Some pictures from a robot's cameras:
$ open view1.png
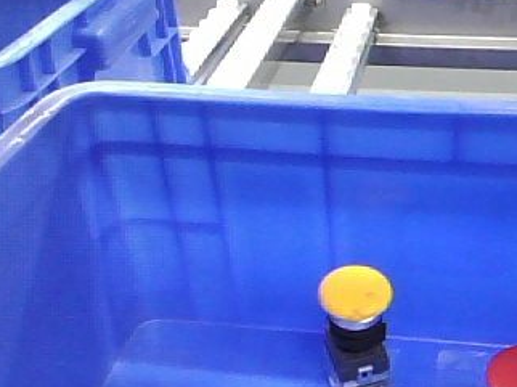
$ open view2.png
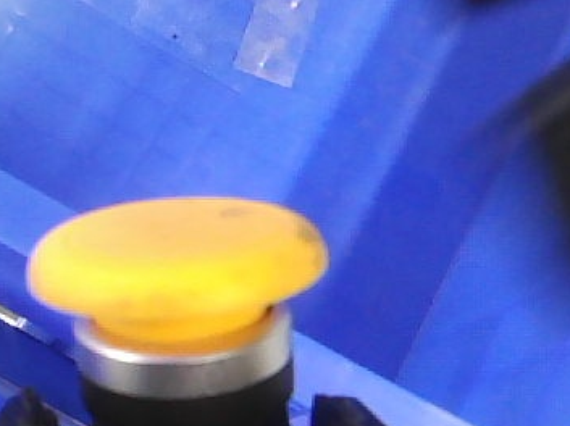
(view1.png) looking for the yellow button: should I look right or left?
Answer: right
